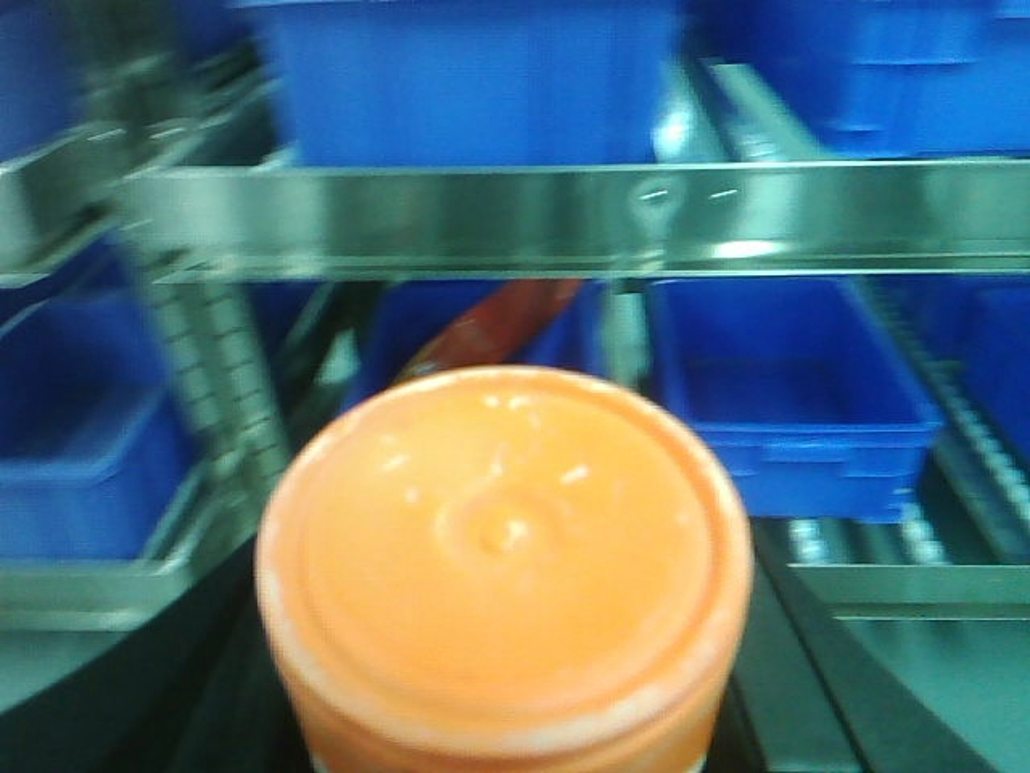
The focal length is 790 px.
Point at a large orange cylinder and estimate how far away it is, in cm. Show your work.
Pixel: (504, 546)
Opposite edges: (256, 570), (752, 570)
Apparent size = 752 - 256 = 496 px
Real size ≈ 5.1 cm
Distance = focal length * real size / apparent size = 790 * 5.1 / 496 = 8.1 cm
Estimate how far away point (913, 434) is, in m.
1.005
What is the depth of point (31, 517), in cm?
93.7
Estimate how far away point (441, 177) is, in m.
0.652
